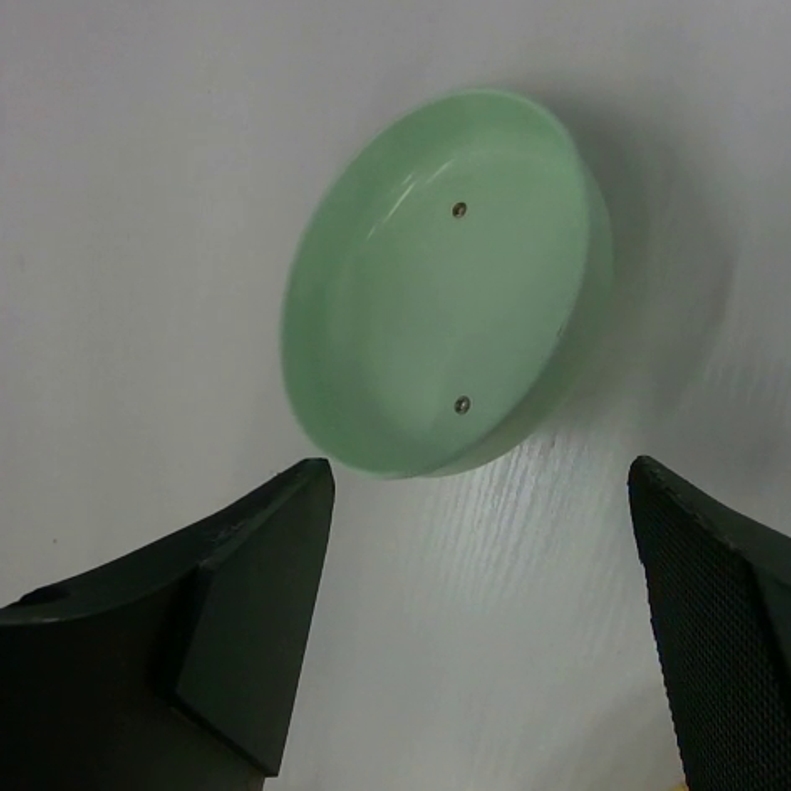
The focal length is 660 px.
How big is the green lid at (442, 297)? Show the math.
Real size: about 11.0 cm
Opposite edges: (346, 462), (550, 114)
Size in pixels = sqrt((550 - 346)^2 + (462 - 114)^2) = 403 px
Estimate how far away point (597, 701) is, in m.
0.207
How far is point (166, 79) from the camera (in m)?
0.282
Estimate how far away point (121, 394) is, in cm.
31.5
